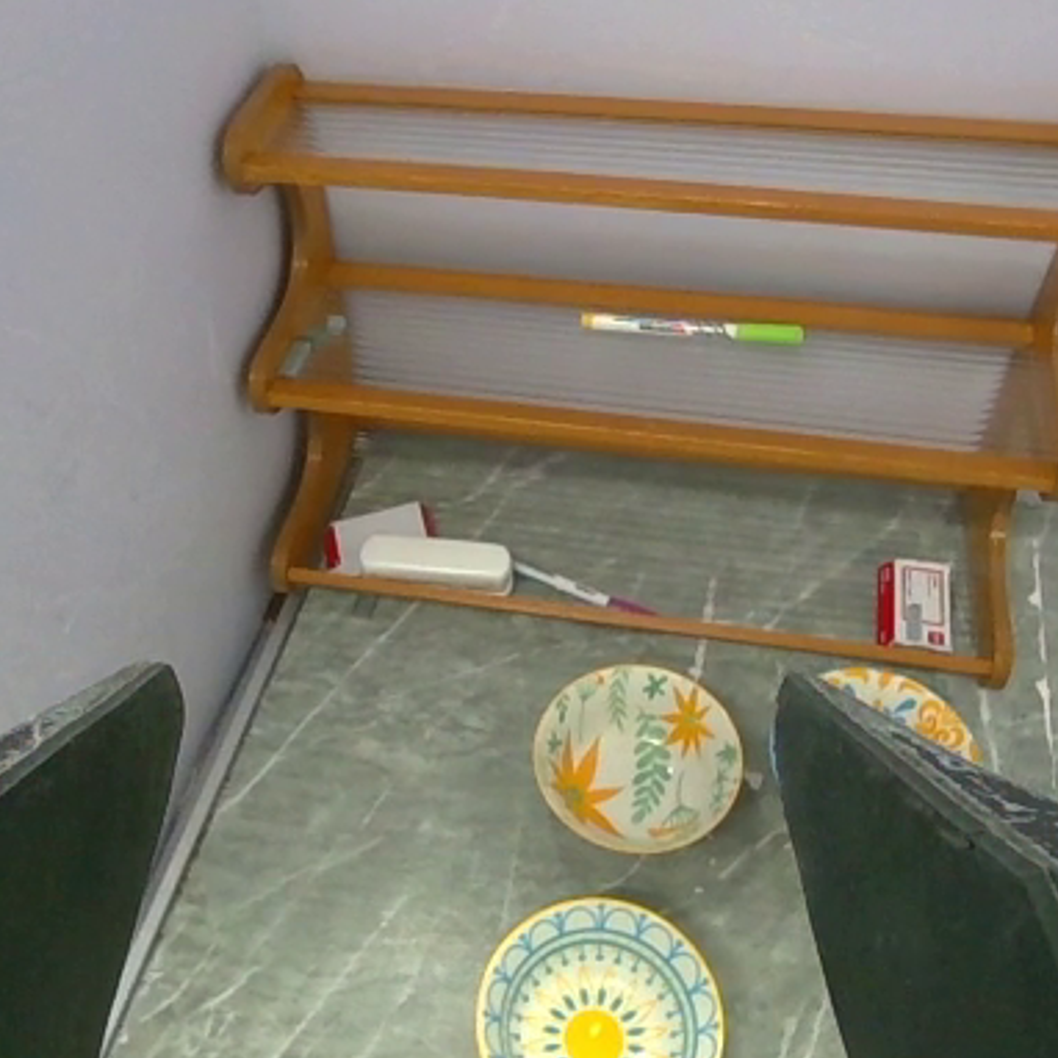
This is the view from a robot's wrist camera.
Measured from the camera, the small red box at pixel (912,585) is 0.728 metres away.
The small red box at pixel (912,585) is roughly 0.045 metres across.
